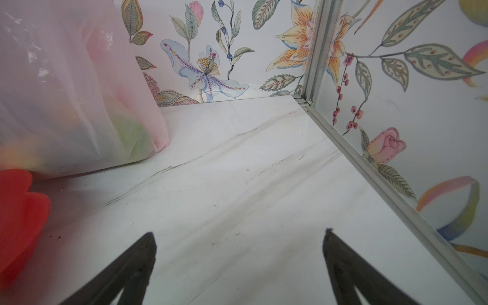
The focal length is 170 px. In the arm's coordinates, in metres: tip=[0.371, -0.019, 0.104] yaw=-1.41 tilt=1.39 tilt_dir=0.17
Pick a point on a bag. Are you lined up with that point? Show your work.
Bag: at (66, 92)
Going straight down, the gripper lands at: (238, 297)
Gap right in the picture: about -0.182 m
Gap up in the picture: about 0.134 m
Picture right, in the arm's axes = (cos(yaw), sin(yaw)) = (cos(-1.41), sin(-1.41)) = (0.160, -0.987)
Picture up, in the arm's axes = (-sin(yaw), cos(yaw)) = (0.987, 0.160)
Move = gap right * picture right + gap up * picture up = -0.182 * (0.160, -0.987) + 0.134 * (0.987, 0.160) = (0.103, 0.201) m
New position = tip + move = (0.371, -0.019) + (0.103, 0.201) = (0.474, 0.182) m
Distance to move = sqrt(0.103^2 + 0.201^2) = 0.226 m
Lined up (within 0.02 m)? 0.226 >= 0.02, so no
